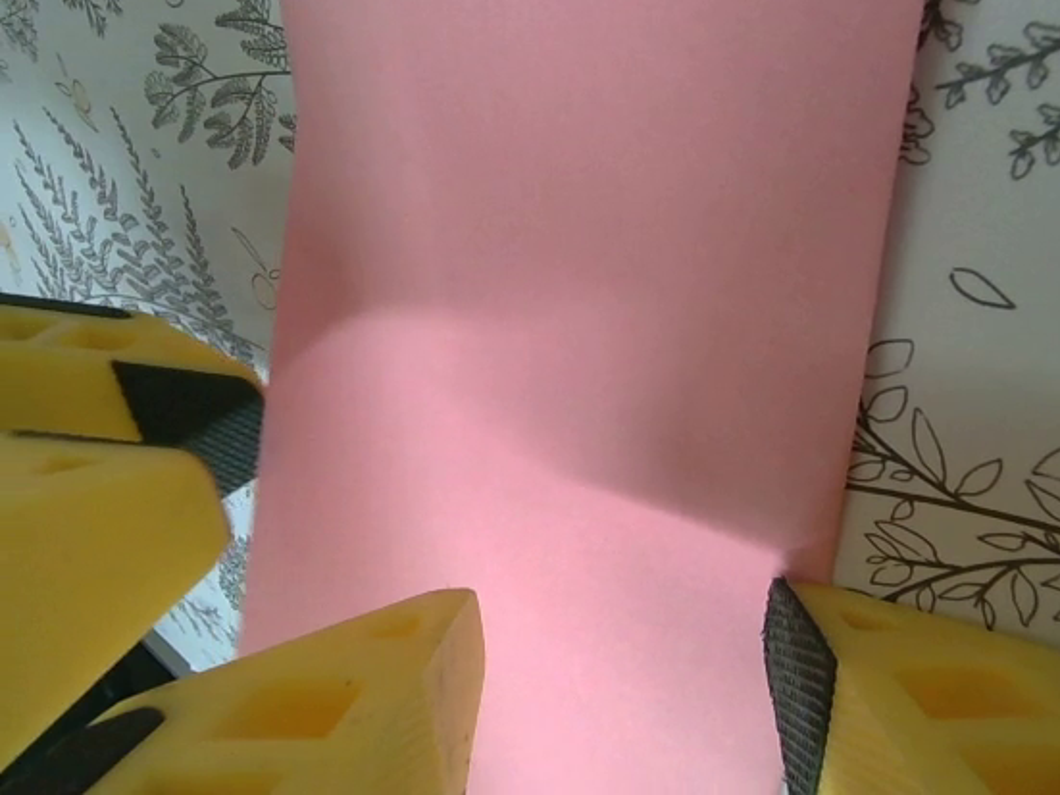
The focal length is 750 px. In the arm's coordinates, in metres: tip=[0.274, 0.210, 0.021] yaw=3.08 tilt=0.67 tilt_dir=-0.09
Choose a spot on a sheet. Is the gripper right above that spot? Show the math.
Sheet: at (576, 255)
Spot straight below the gripper: (678, 572)
Offset right in the picture ≈ -0.015 m
Offset up in the picture ≈ 0.042 m
Picture right, in the arm's axes = (cos(yaw), sin(yaw)) = (cos(3.08), sin(3.08)) = (-0.998, 0.062)
Picture up, in the arm's axes = (-sin(yaw), cos(yaw)) = (-0.062, -0.998)
Move = offset right · picture right + offset up · picture up = -0.015 · (-0.998, 0.062) + 0.042 · (-0.062, -0.998) = (0.012, -0.043) m
Goal = tip + move = (0.274, 0.210) + (0.012, -0.043) = (0.286, 0.167) m
Length of the move = √(0.012² + (-0.043)²) = 0.045 m
Lined up (within 0.02 m)? 0.045 ≥ 0.02, so no
